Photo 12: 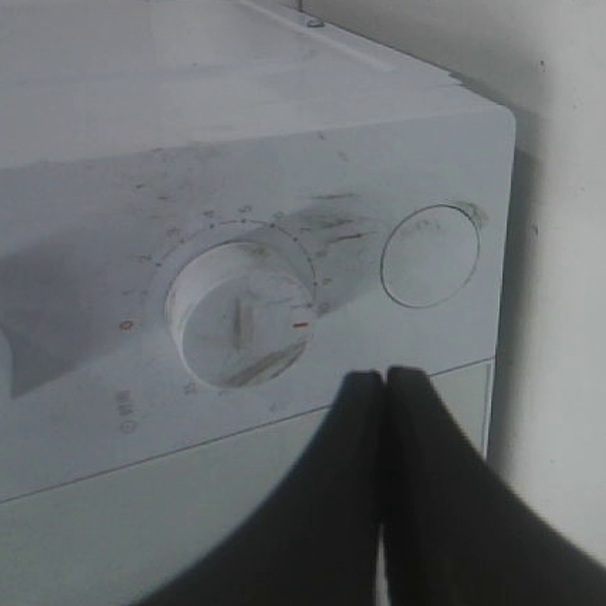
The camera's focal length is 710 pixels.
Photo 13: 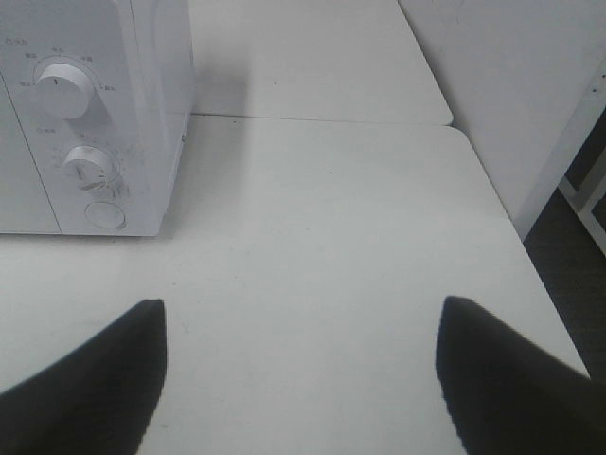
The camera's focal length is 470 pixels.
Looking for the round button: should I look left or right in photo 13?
Left.
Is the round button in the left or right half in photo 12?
Right.
